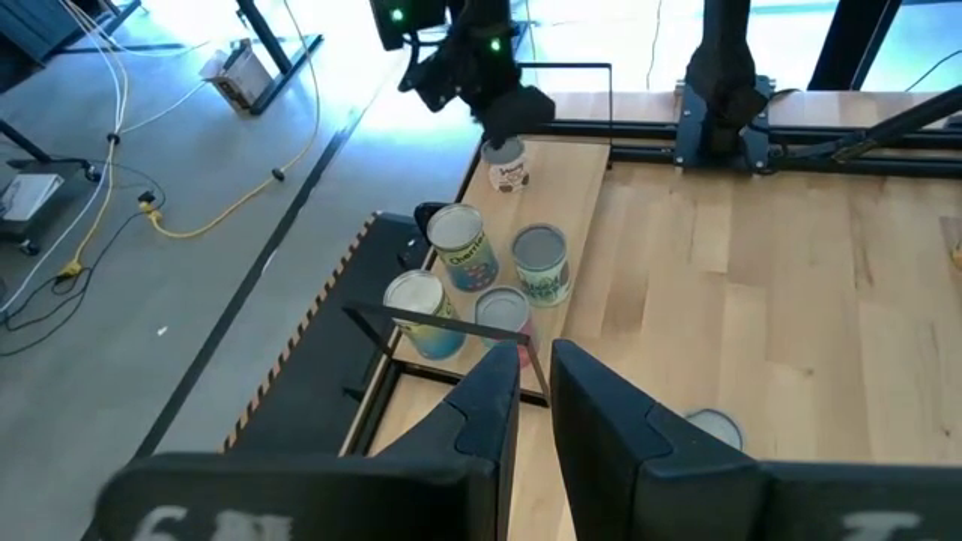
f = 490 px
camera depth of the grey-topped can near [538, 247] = 0.559 metres
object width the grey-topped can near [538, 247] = 0.057 metres
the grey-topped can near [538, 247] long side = 0.100 metres
